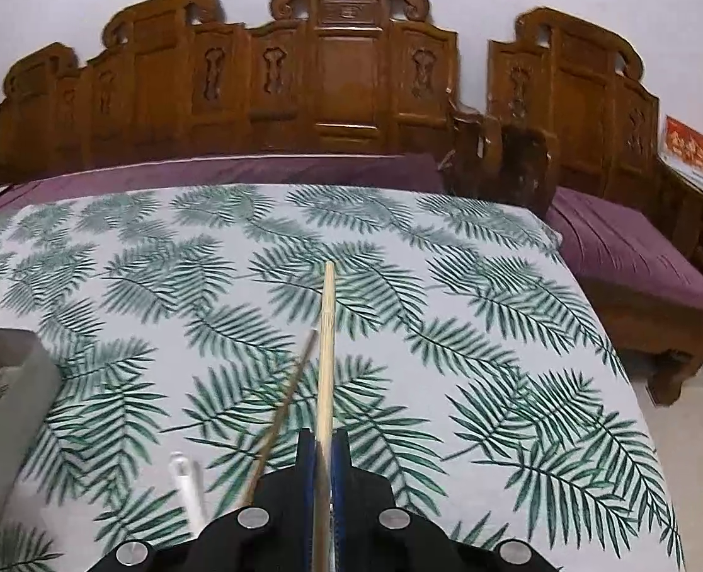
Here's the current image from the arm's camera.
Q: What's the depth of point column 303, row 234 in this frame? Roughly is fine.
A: Roughly 515 millimeters from the viewpoint.
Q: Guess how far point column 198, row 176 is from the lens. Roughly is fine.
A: That's 1081 millimeters.
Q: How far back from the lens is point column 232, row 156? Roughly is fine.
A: Estimated at 1232 millimeters.
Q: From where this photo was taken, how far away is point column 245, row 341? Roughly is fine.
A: Around 343 millimeters.
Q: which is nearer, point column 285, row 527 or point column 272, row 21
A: Point column 285, row 527.
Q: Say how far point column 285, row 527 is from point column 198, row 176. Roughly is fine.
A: Around 1171 millimeters, point to point.
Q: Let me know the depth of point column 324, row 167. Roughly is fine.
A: Looks like 1110 millimeters.
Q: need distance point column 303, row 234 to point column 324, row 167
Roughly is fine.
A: Just about 658 millimeters.
